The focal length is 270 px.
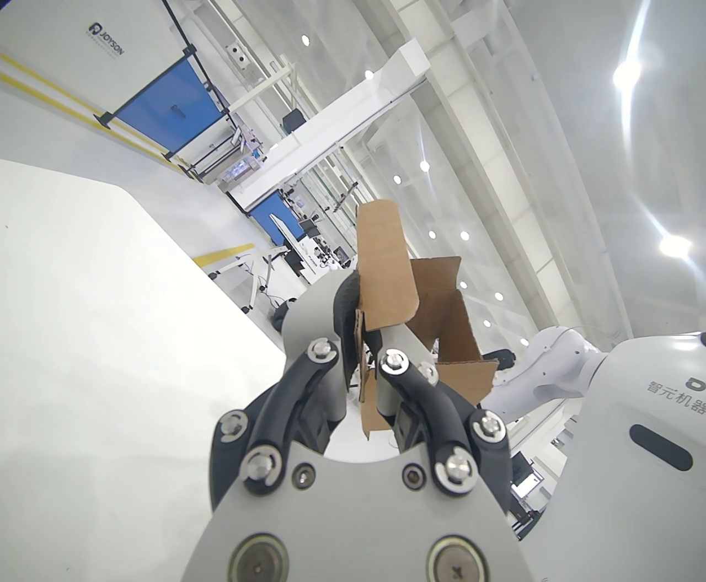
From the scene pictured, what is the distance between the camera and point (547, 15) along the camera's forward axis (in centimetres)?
202.4

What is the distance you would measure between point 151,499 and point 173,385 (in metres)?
0.129

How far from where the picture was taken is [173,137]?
3.206 metres

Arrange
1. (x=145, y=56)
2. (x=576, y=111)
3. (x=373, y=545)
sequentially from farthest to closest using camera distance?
(x=576, y=111) > (x=145, y=56) > (x=373, y=545)

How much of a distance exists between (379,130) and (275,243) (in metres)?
2.923

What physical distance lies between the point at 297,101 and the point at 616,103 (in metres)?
4.788

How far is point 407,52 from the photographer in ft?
9.413

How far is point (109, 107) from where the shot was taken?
7.464 ft

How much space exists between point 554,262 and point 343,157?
4452 mm

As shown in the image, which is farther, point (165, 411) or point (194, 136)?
point (194, 136)

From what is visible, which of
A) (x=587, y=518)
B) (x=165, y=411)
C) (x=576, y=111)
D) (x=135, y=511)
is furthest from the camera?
(x=576, y=111)

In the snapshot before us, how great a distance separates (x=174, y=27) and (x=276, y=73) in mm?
3050

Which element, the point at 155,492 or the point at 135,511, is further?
the point at 155,492

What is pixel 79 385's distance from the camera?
0.208 metres

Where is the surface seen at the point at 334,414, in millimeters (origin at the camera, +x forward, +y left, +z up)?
(95, 9, -45)

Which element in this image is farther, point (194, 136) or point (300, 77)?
point (300, 77)

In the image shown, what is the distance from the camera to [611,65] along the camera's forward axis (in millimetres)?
1934

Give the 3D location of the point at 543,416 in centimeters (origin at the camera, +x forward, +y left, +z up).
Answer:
(477.8, -342.2, -237.7)

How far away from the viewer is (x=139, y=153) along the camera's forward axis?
2.766 metres

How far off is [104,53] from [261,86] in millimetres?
3042

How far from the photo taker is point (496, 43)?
257.8cm

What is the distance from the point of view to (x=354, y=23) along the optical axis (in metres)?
3.526

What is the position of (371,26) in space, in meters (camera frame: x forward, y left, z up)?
(3.402, -0.149, 3.607)
